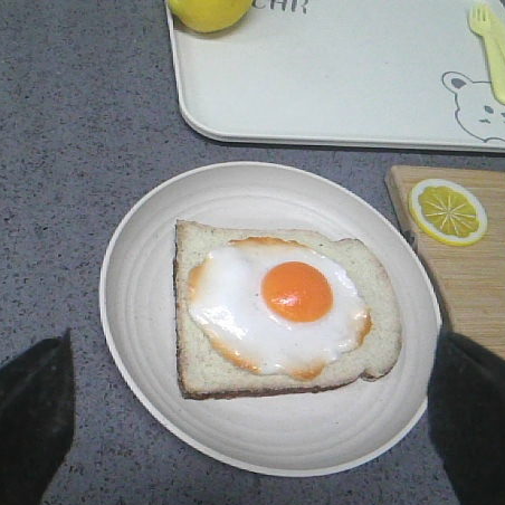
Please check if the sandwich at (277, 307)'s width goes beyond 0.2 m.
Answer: No.
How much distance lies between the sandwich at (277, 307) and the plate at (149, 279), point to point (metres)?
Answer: 0.079 m.
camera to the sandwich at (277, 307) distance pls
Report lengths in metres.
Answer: 0.307 m.
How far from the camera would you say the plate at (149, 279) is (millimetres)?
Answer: 324 mm.
